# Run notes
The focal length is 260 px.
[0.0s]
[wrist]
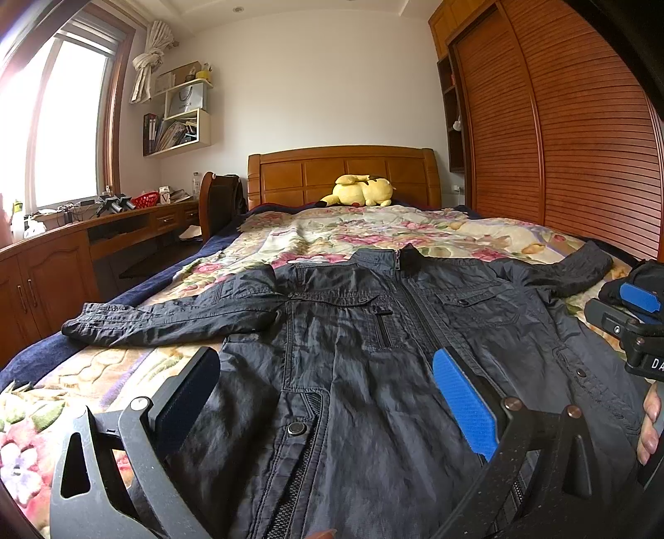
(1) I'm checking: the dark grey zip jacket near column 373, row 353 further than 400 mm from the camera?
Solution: no
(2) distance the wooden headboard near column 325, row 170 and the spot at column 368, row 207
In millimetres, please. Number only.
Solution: 468
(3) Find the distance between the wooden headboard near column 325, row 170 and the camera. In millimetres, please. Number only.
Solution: 1691
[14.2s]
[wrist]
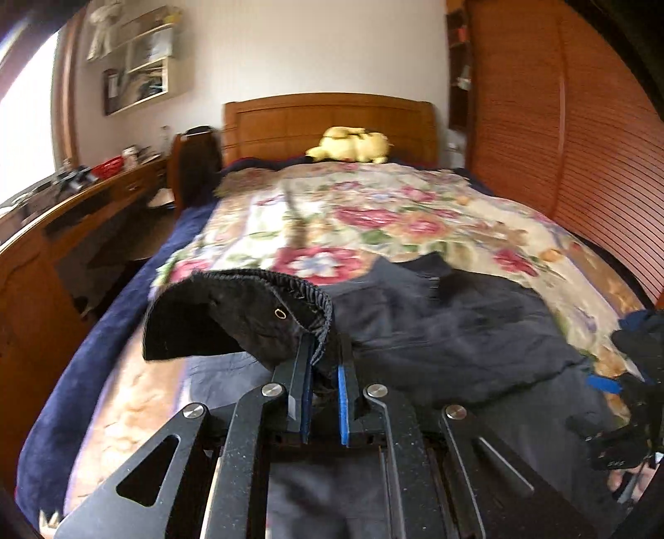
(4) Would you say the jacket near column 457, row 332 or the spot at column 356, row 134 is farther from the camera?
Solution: spot at column 356, row 134
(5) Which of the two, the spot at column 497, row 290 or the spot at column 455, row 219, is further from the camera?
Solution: spot at column 455, row 219
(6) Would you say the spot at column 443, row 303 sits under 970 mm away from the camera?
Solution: yes
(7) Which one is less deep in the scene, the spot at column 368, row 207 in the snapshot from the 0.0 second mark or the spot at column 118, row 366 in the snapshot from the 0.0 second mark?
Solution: spot at column 118, row 366 in the snapshot from the 0.0 second mark
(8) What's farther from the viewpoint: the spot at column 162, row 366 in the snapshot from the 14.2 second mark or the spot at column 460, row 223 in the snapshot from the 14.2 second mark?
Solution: spot at column 460, row 223 in the snapshot from the 14.2 second mark
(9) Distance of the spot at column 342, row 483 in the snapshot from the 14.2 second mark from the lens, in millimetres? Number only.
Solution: 194
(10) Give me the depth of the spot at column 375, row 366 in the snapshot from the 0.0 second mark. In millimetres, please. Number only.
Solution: 246
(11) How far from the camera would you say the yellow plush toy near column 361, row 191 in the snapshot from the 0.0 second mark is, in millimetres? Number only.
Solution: 1506
